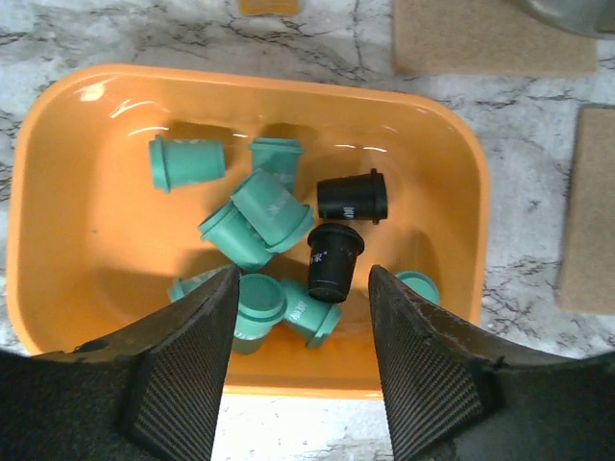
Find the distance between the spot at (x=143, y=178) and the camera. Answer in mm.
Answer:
The spot at (x=143, y=178) sits about 248 mm away.
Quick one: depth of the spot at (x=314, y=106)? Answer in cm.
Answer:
Maybe 21 cm.
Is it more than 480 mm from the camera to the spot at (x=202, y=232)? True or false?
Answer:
False.
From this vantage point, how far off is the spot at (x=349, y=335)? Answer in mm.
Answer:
I'd say 259 mm.
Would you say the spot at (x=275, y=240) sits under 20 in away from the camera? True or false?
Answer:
True.
